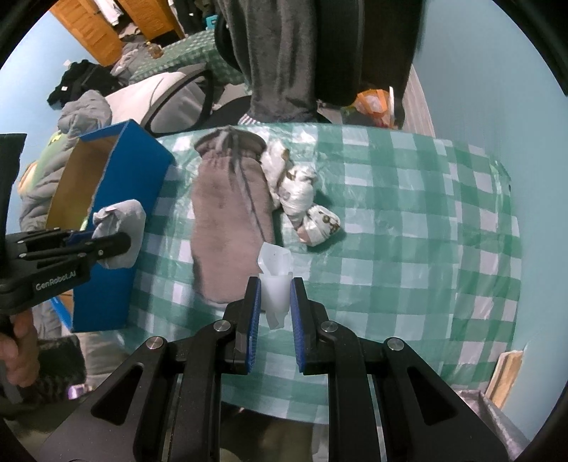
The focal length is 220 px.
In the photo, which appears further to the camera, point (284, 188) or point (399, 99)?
point (399, 99)

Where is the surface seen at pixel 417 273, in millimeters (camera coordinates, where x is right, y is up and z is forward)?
(160, -49, 206)

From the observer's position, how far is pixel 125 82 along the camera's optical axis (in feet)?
4.328

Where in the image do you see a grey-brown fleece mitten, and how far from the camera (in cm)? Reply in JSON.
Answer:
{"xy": [227, 220], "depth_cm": 24.0}

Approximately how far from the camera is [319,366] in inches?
2.47

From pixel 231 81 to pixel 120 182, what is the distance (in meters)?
1.487

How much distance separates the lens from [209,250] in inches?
9.31

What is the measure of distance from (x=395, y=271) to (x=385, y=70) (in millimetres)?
967

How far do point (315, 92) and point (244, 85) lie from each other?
1134 mm

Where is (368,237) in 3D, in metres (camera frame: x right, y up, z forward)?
(0.105, -0.008, 0.231)

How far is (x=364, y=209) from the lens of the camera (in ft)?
0.785

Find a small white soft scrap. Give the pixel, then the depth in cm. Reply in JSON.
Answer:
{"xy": [273, 284], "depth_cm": 12.1}

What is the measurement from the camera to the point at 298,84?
0.456 metres

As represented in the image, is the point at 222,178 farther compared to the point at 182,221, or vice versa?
the point at 182,221

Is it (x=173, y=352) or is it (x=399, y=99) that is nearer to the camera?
(x=173, y=352)

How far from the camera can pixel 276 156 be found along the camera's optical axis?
22.7cm

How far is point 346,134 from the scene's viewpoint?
0.880 ft

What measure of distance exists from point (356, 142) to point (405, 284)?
0.188 meters

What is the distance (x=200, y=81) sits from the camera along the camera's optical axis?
3.742 feet
